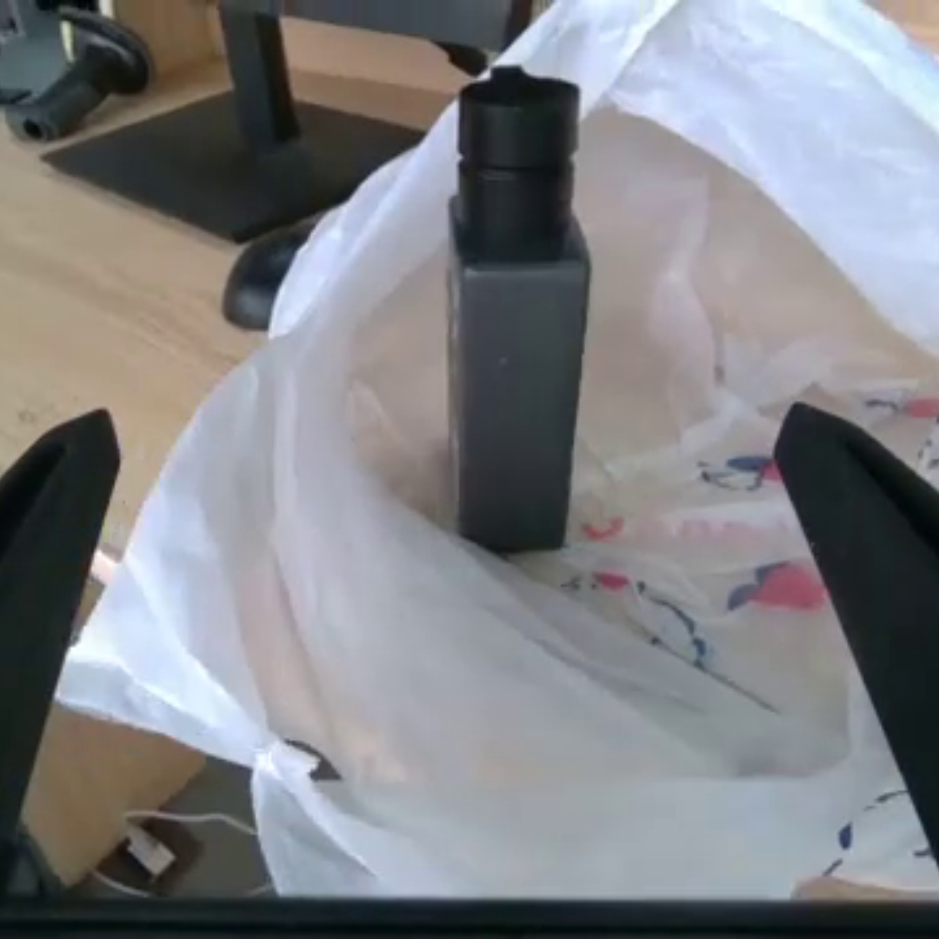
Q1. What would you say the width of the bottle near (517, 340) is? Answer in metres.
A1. Probably around 0.036 metres.

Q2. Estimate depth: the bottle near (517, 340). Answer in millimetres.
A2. It's 230 millimetres away.

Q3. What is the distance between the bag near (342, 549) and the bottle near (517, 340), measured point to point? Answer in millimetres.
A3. They're about 73 millimetres apart.

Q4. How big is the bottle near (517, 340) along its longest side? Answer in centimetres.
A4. It's about 14.1 centimetres long.

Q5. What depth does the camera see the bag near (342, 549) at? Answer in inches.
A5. Close to 8.9 inches.

